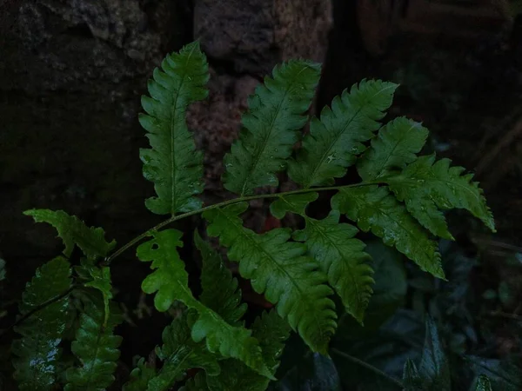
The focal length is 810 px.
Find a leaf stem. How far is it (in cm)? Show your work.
Location: (222, 205)
Endpoints: (102, 262), (378, 182)
Span in pixels = √((378 - 102)² + (262 - 182)²) = 287 px
Actual span ≈ 12.1 cm
Distance = focal length × actual span / span in pixels = 810 × 12.1 / 287 = 34.1 cm
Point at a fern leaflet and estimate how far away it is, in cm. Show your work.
Location: (174, 132)
Endpoints: (169, 212), (186, 45)
Span in pixels = √((186 - 169)² + (212 - 45)²) = 168 px
Actual span ≈ 7.0 cm
Distance = focal length × actual span / span in pixels = 810 × 7.0 / 168 = 33.8 cm
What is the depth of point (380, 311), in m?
0.437
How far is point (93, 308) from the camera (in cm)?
34.6
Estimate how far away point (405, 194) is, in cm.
33.2
